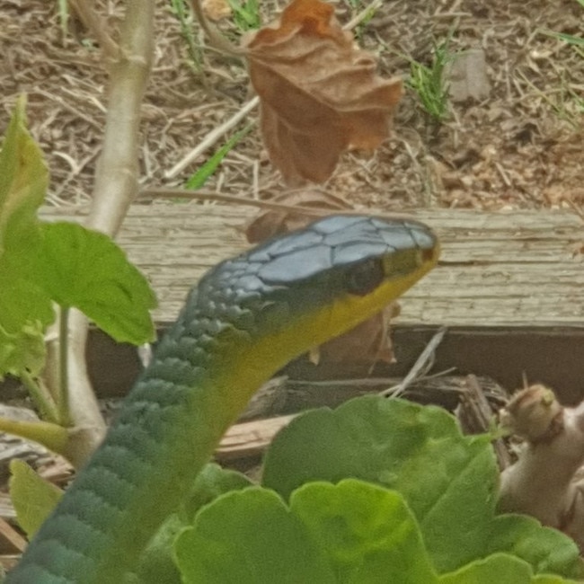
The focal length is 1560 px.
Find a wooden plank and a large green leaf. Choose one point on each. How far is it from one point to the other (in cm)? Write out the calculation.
Wooden plank: at (446, 296), depth ≈ 66.0 cm
Large green leaf: at (414, 472), depth ≈ 44.6 cm
Offset in the image plane ≈ 5.8 cm
Depth offset = 66.0 - 44.6 = 21.4 cm
Total distance = √(offset in the image plane² + depth offset²) = √(5.8² + 21.4²) = 22.2 cm
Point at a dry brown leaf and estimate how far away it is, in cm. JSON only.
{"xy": [291, 216], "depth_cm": 55.5}
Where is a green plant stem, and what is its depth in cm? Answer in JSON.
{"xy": [63, 368], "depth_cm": 46.8}
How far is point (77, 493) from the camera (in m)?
0.445
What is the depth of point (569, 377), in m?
0.646
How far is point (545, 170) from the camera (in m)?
0.857
